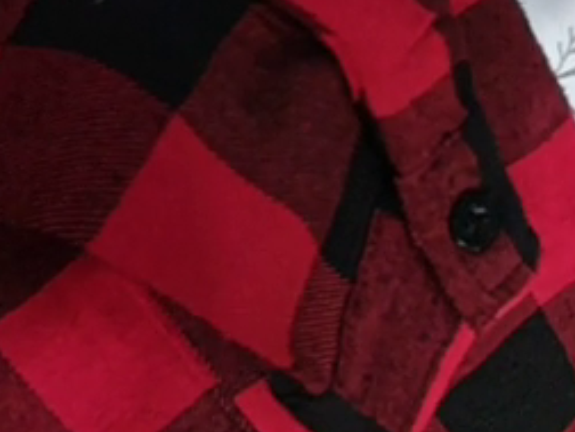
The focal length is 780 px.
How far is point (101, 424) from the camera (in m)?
0.143
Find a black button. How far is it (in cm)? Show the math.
Pixel: (475, 225)
Opposite edges: (475, 190), (475, 252)
Span in the image = 252 - 190 = 62 px
Real span ≈ 1.3 cm
Depth = focal length · real span / span in the image = 780 · 1.3 / 62 = 16.4 cm
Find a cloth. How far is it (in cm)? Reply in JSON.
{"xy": [99, 154], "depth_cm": 11.3}
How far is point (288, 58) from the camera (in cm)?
13.7
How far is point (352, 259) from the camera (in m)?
0.137
